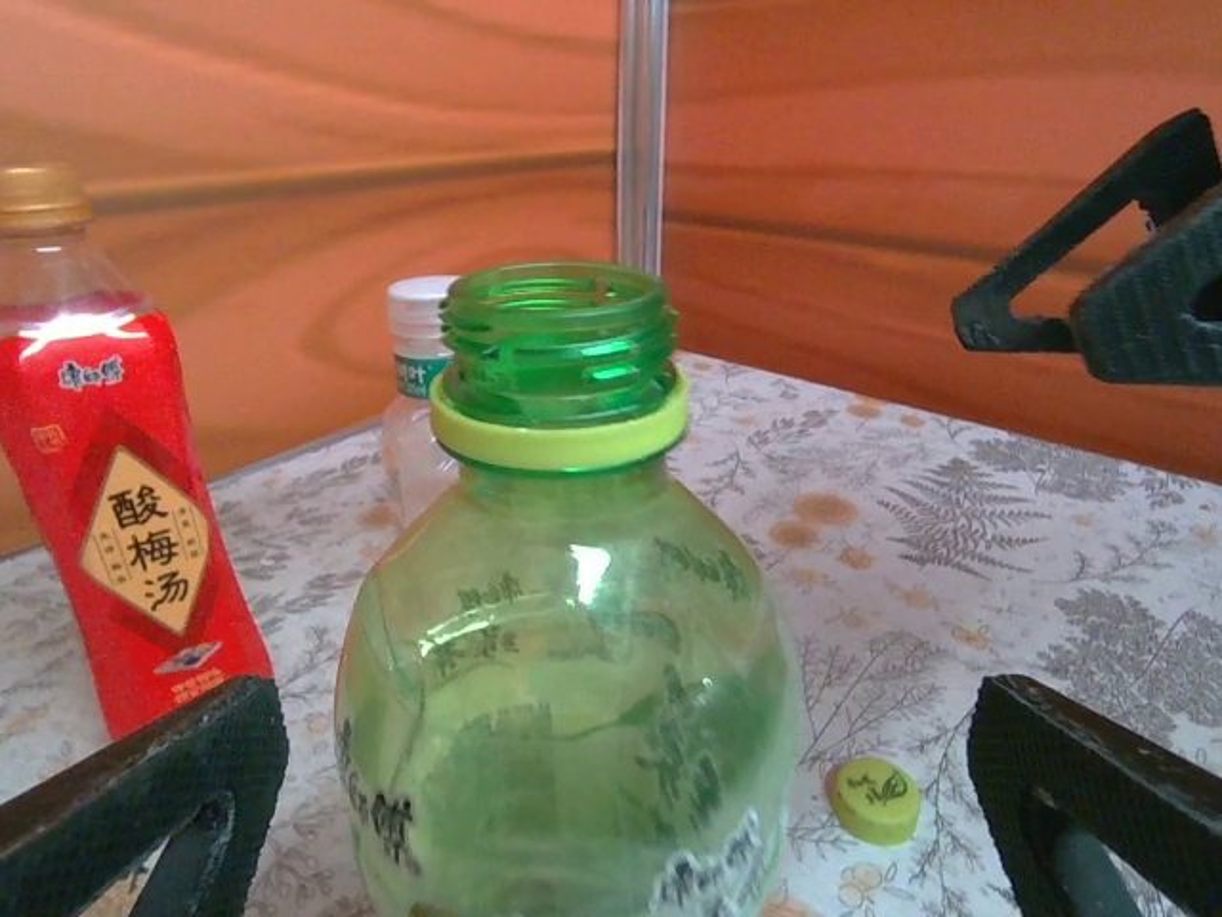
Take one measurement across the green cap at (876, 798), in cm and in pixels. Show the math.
Physical size ≈ 3.1 cm
Opposite edges: (846, 829), (904, 771)
Size in pixels = √((904 − 846)² + (829 − 771)²) = 82 px
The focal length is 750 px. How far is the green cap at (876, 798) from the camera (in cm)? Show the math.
Depth = focal length × physical size / size in pixels = 750 × 3.1 / 82 = 28.4 cm
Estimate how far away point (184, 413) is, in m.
0.26
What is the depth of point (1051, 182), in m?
0.54
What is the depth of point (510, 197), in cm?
68.4
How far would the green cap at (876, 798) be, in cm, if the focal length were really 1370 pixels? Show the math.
Depth = focal length × physical size / size in pixels = 1370 × 3.1 / 82 = 51.8 cm
